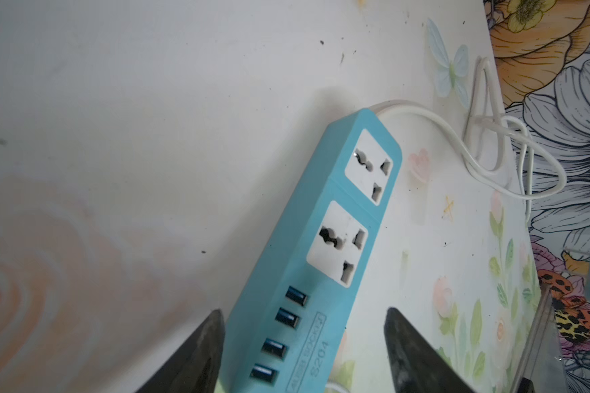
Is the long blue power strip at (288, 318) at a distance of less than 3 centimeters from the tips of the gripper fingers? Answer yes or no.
Yes.
